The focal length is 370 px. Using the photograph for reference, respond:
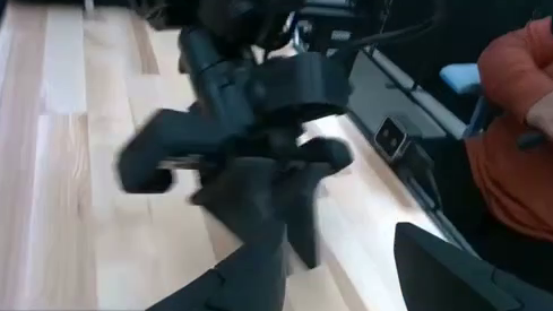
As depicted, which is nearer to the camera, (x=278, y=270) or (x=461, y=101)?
(x=278, y=270)

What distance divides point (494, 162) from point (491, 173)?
24mm

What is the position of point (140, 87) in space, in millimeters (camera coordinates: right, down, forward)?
(-166, -83, 475)

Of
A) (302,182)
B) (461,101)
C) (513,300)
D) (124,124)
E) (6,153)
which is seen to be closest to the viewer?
(513,300)

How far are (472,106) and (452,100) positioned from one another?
145 millimetres

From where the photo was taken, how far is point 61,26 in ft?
1.83

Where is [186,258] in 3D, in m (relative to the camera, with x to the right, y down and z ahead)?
(-0.072, 0.083, 0.299)

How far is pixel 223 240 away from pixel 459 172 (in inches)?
25.03

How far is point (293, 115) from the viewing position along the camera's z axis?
0.24 meters

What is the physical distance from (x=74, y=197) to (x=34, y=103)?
153mm

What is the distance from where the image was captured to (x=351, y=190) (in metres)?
0.40

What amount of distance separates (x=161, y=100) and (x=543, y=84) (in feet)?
2.00

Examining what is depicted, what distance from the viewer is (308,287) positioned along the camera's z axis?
29.5 centimetres

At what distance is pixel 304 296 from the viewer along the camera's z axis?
0.29 metres

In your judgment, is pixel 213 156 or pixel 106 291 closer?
pixel 213 156

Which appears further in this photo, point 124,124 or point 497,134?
point 497,134

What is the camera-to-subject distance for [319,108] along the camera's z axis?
0.23 m

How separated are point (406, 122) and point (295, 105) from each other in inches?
9.56

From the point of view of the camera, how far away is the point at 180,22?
0.930 feet

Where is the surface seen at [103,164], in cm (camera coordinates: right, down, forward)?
(-16.4, 0.9, 36.5)

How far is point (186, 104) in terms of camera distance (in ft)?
1.52

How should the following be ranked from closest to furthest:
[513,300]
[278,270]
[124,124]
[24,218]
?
[513,300] → [278,270] → [24,218] → [124,124]

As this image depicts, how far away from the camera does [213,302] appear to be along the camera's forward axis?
0.06 meters
